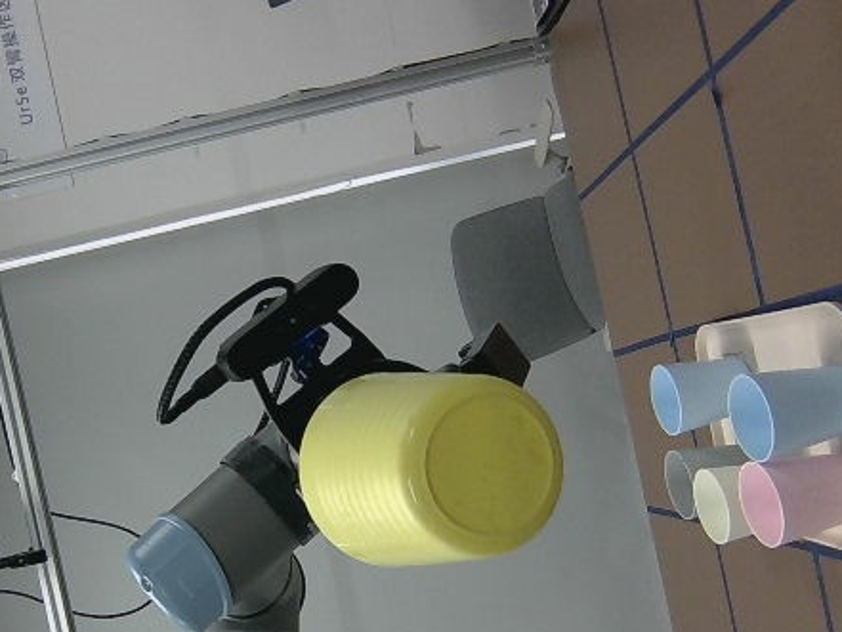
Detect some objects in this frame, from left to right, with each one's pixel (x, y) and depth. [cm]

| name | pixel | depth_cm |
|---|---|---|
| gray plastic cup | [680, 466] | 94.8 |
| blue plastic cup | [684, 396] | 89.6 |

